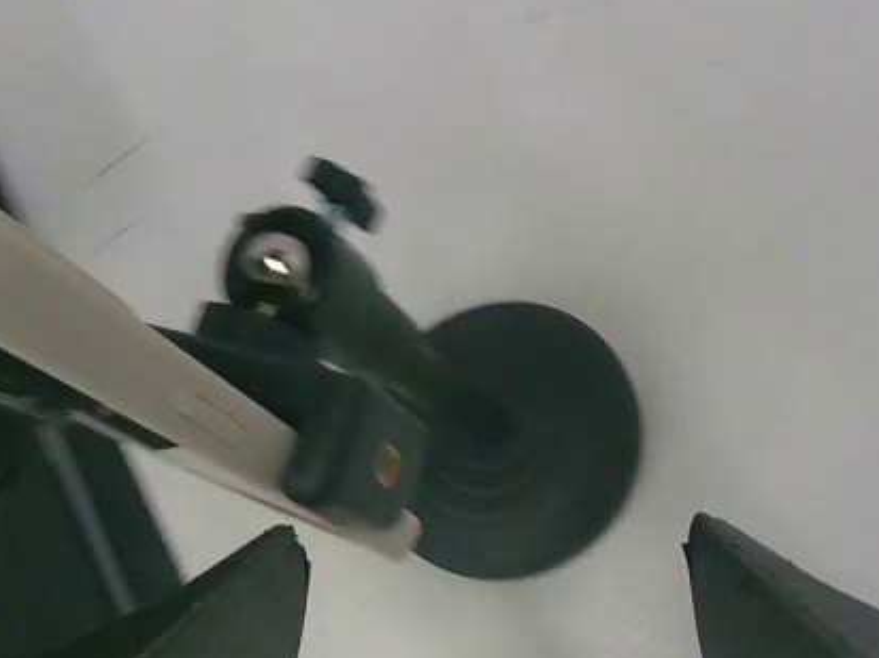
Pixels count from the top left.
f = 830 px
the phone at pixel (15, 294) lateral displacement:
5 cm to the left
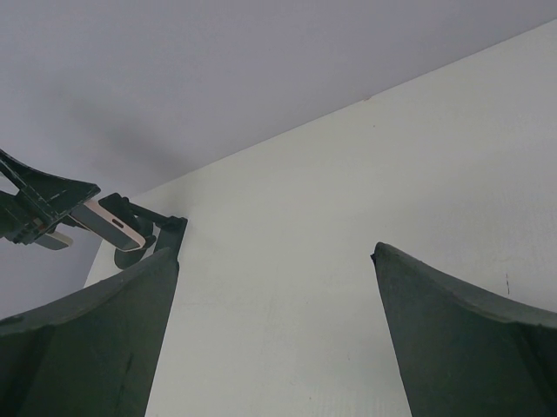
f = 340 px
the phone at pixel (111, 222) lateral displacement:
24 cm to the left
